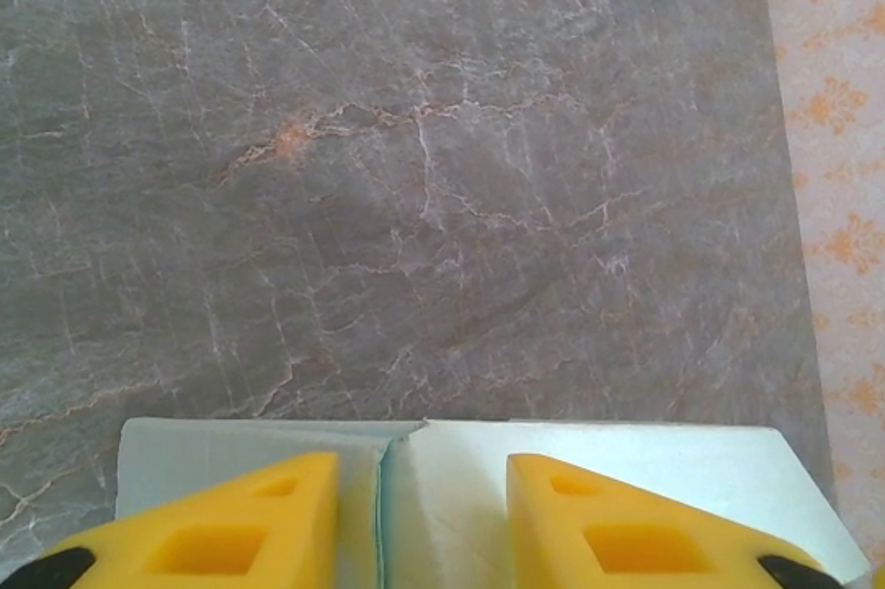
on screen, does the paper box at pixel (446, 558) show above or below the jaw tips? below
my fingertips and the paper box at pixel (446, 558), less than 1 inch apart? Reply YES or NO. YES
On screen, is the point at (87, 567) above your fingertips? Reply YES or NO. NO
